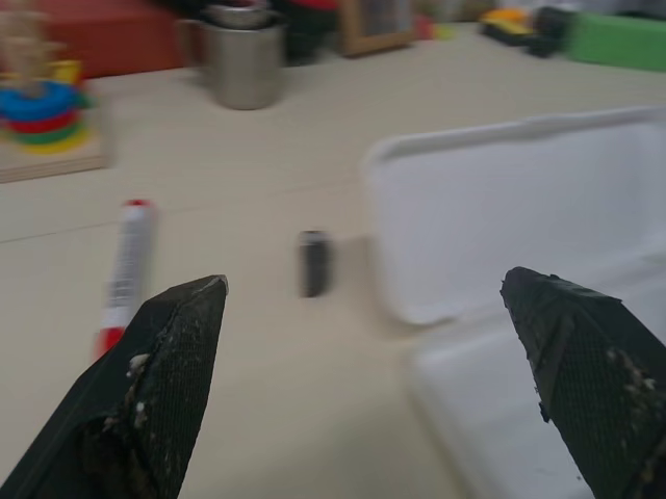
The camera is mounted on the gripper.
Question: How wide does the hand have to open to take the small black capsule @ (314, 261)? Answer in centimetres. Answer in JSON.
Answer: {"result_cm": 1.6}

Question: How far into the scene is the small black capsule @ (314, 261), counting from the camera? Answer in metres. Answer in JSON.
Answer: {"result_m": 0.219}

